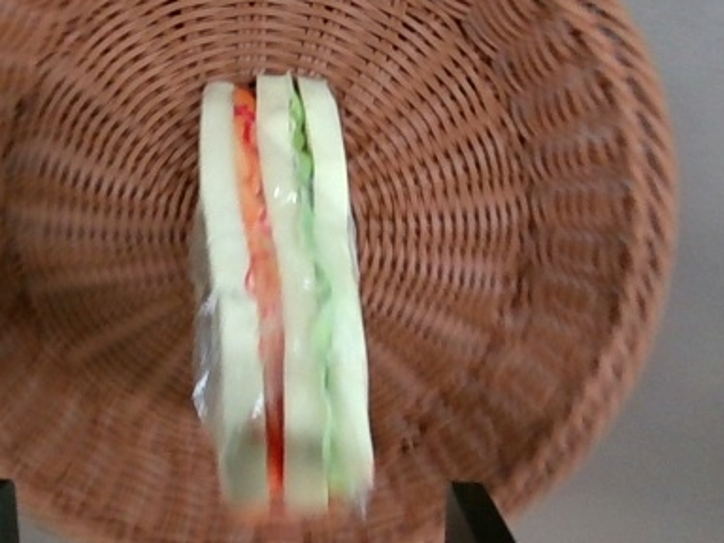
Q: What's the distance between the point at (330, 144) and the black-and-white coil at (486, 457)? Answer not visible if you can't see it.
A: not visible
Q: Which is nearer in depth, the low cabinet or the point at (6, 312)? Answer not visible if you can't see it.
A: not visible
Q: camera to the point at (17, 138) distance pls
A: About 28.4 centimetres.
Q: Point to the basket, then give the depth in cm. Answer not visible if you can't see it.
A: (23, 80), 27.4 centimetres
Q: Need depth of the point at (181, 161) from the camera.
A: 29.1 centimetres.
